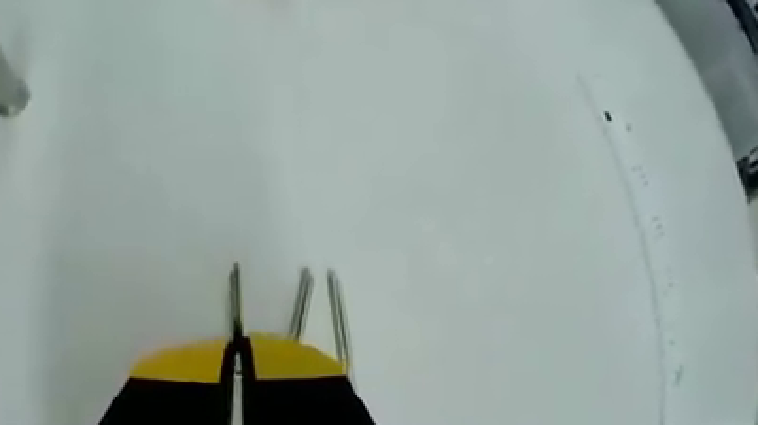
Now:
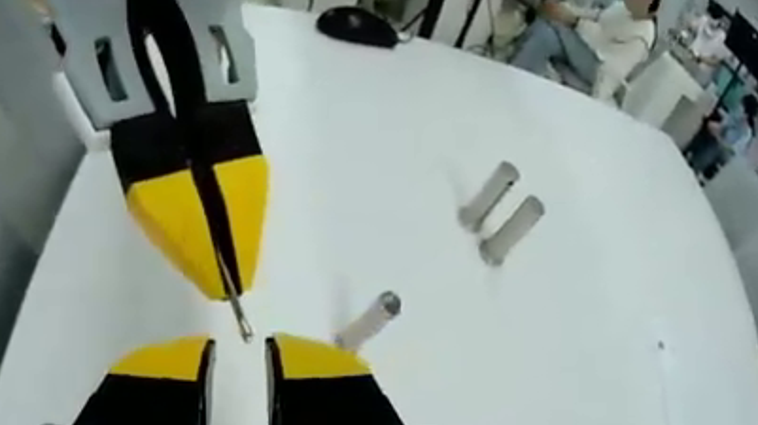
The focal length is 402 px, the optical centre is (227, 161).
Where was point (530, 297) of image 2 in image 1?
[347, 17]
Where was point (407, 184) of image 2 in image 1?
out of view
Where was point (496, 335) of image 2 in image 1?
[275, 63]
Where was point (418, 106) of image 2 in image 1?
out of view
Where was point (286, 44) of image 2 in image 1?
out of view
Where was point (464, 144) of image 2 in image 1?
out of view
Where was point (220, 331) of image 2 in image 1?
out of view
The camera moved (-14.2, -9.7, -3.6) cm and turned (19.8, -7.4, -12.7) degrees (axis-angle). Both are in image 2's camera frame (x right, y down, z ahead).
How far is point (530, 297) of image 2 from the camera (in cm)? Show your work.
Match in image 1: (347, 17)
Lens distortion: too large to triangulate
Depth by eye ≈ 23.9 cm
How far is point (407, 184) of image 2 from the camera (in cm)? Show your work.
Match in image 1: out of view, so can't triangulate
Depth by eye ≈ 31.3 cm
